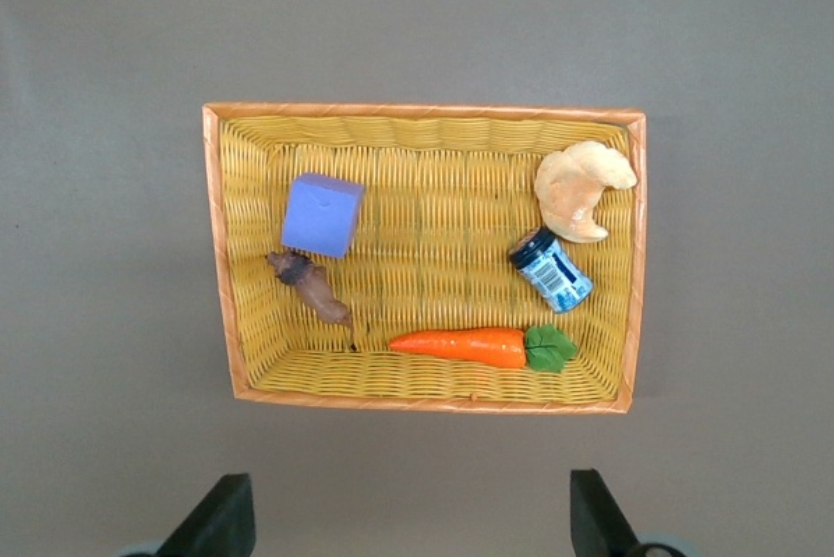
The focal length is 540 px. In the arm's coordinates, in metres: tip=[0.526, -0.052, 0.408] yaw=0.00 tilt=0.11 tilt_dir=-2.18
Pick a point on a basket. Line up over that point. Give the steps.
Basket: pixel (448, 172)
Going straight down, the gripper lands at: (458, 262)
Gap right in the image ~ -0.009 m
Gap up in the image ~ 0.091 m
Image right, in the arm's axes = (cos(yaw), sin(yaw)) = (cos(0.00), sin(0.00)) = (1.000, 0.000)
Image up, in the arm's axes = (-sin(yaw), cos(yaw)) = (0.000, 1.000)
Move = gap right * image right + gap up * image up = -0.009 * (1.000, 0.000) + 0.091 * (0.000, 1.000) = (-0.009, 0.091) m
Target = tip + move = (0.526, -0.052) + (-0.009, 0.091) = (0.517, 0.039) m
Length of the move = sqrt((-0.009)**2 + 0.091**2) = 0.091 m
Already lined up (within 0.02 m)? 0.091 >= 0.02, so no
